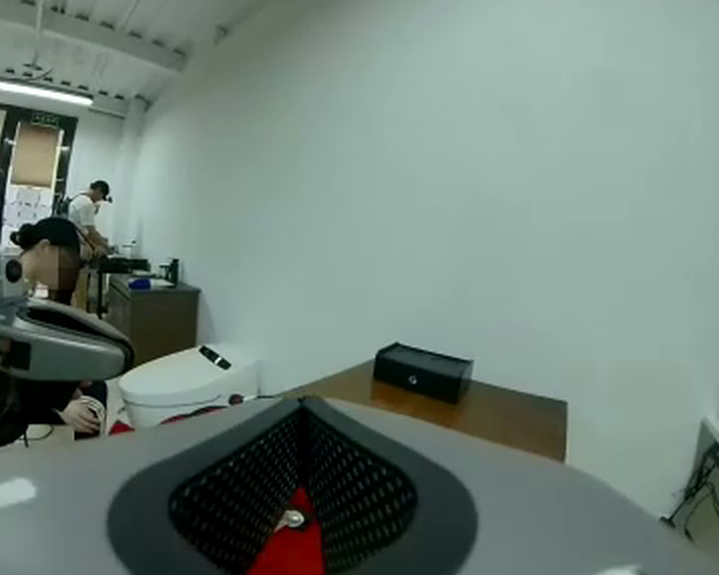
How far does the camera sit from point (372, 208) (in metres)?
1.07

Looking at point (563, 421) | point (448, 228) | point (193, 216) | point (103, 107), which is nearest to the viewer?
point (563, 421)

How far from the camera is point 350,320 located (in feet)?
3.78

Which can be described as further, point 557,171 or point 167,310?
point 167,310

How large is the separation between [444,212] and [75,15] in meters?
3.15

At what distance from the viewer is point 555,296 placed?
0.78m

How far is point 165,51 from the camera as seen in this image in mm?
1925

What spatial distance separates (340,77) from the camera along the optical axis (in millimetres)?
1125

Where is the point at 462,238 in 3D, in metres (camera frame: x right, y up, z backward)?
(0.314, 0.144, -0.908)

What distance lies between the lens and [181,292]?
176.0 cm

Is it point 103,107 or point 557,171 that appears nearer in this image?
point 557,171

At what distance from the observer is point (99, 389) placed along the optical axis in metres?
0.91

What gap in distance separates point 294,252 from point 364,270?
377 mm

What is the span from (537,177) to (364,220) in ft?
1.91

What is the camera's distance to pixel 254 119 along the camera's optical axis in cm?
146.3

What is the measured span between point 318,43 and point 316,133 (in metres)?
0.50

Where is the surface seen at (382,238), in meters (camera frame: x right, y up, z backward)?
(0.083, 0.171, -1.059)

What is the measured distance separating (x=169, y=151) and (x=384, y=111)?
86.12 inches

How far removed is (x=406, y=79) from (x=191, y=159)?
5.681ft

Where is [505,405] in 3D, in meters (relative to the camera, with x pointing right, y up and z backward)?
(0.375, -0.300, -0.746)

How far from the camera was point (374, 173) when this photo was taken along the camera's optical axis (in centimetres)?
106.3

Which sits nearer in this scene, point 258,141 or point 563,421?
point 563,421

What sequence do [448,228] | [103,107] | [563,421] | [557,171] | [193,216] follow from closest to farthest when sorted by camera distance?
1. [563,421]
2. [557,171]
3. [448,228]
4. [193,216]
5. [103,107]
